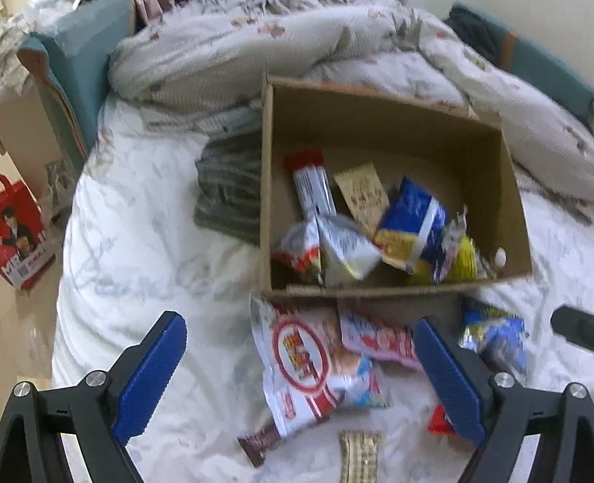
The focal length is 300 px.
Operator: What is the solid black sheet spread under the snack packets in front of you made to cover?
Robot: The sheet is white with a pattern, not solid black; it covers a bed.
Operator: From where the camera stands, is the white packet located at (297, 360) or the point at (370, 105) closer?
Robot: white packet located at (297, 360)
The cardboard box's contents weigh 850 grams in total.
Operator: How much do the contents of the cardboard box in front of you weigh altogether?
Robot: The contents of the cardboard box weigh 850 grams altogether.
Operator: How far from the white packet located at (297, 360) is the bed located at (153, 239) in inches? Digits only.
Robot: 8.4
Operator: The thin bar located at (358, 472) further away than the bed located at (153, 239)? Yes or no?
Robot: no
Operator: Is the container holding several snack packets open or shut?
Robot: Open
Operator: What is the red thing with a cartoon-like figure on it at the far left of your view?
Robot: A bag
